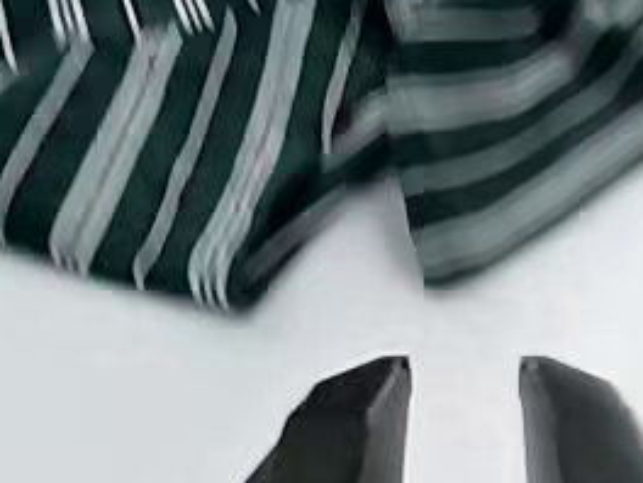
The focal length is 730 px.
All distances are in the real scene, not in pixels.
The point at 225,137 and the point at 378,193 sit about 4.9cm from each other.
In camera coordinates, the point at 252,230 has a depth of 21.1cm.
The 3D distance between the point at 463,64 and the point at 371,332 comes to 9.3cm.
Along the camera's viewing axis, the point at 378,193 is 22.5cm out.
